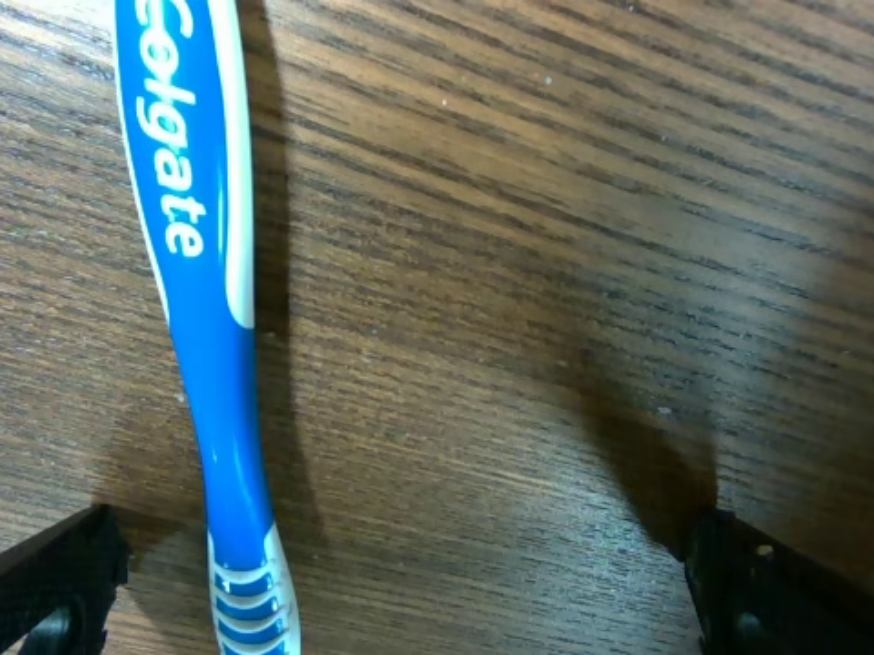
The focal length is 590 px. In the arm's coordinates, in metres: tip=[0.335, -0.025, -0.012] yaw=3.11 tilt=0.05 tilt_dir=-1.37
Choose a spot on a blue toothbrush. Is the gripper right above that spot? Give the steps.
Blue toothbrush: at (215, 364)
Spot straight below the gripper: (400, 530)
Offset right in the picture ≈ -0.023 m
Offset up in the picture ≈ 0.036 m
Picture right, in the arm's axes = (cos(yaw), sin(yaw)) = (cos(3.11), sin(3.11)) = (-1.000, 0.032)
Picture up, in the arm's axes = (-sin(yaw), cos(yaw)) = (-0.032, -1.000)
Move = offset right * picture right + offset up * picture up = -0.023 * (-1.000, 0.032) + 0.036 * (-0.032, -1.000) = (0.022, -0.037) m
Goal = tip + move = (0.335, -0.025) + (0.022, -0.037) = (0.357, -0.062) m
Distance to move = sqrt(0.022^2 + (-0.037)^2) = 0.043 m
Lined up (within 0.02 m)? 0.043 >= 0.02, so no
